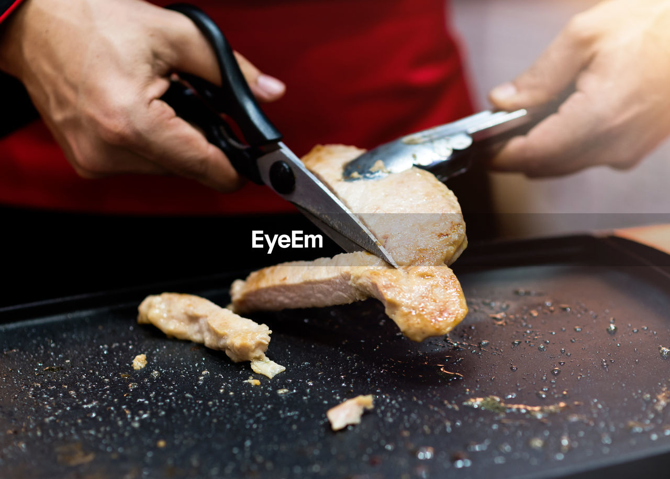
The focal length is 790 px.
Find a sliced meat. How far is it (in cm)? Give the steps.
Pixel: (359, 282)
Opposite edges: (236, 280), (464, 301)
Size in the image = sqrt((464 - 236)^2 + (301 - 280)^2) = 229 px
True size: about 11.1 cm
Depth = focal length * true size / size in the image = 790 * 11.1 / 229 = 38.3 cm
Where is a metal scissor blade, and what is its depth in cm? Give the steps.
Pixel: (322, 205)
Opposite edges: (264, 155), (397, 266)
Size in the image = sqrt((397 - 264)^2 + (266 - 155)^2) = 173 px
True size: about 8.8 cm
Depth = focal length * true size / size in the image = 790 * 8.8 / 173 = 40.2 cm
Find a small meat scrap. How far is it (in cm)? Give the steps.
Pixel: (210, 327)
Opposite edges: (144, 301), (285, 368)
Size in the image = sqrt((285 - 144)^2 + (368 - 301)^2) = 156 px
True size: about 8.1 cm
Depth = focal length * true size / size in the image = 790 * 8.1 / 156 = 41.0 cm
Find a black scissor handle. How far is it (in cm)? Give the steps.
Pixel: (223, 101)
Opposite edges: (180, 3), (258, 182)
Size in the image = sqrt((258 - 180)^2 + (182 - 3)^2) = 195 px
True size: about 10.3 cm
Depth = focal length * true size / size in the image = 790 * 10.3 / 195 = 41.7 cm
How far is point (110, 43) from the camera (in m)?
0.405
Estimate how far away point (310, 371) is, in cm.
38.9
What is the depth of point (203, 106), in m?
0.431
